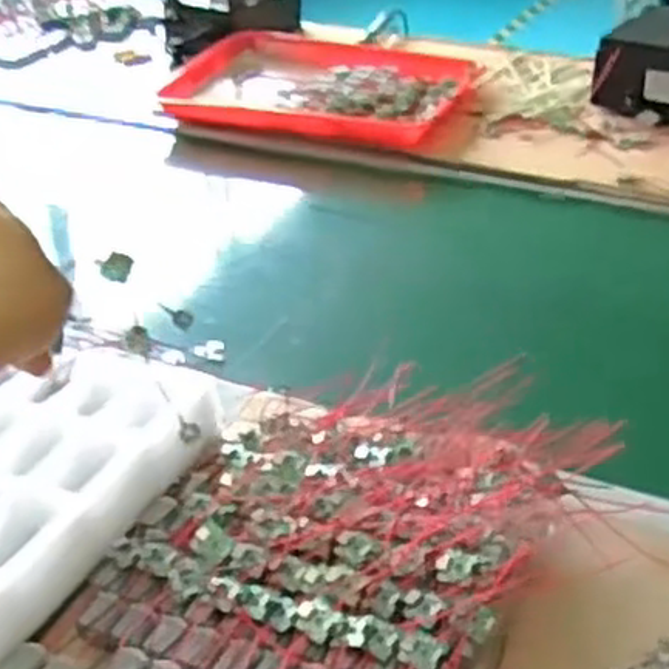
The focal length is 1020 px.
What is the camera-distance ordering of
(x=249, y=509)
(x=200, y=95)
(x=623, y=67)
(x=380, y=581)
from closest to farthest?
1. (x=380, y=581)
2. (x=249, y=509)
3. (x=623, y=67)
4. (x=200, y=95)

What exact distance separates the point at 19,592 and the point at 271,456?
0.16 meters

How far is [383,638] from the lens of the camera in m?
0.48

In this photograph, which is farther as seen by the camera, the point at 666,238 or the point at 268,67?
the point at 268,67

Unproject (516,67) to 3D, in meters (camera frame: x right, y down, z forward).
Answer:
(0.227, -0.332, 1.283)

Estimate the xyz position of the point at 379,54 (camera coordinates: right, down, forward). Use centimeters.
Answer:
(5.6, -34.9, 129.3)

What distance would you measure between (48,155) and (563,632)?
900 mm

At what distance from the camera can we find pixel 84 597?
1.734 ft

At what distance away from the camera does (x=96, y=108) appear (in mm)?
1287

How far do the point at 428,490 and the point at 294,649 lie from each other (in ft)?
0.40

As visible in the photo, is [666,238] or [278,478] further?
[666,238]

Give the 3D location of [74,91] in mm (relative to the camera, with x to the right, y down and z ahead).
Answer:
(-328, -306, 1321)

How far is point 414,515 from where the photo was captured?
0.54 metres

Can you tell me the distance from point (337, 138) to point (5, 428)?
1.905 feet

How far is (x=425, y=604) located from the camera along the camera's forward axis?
0.49m

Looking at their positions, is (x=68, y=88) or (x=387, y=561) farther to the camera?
(x=68, y=88)

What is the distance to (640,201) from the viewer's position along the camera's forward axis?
3.184ft

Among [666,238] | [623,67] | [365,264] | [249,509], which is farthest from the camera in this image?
[623,67]

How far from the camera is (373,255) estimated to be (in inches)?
34.46

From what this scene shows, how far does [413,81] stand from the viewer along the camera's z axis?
1.19 metres

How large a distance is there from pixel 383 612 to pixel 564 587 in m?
0.10

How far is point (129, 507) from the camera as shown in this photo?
57.3 centimetres

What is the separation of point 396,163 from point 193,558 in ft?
2.02
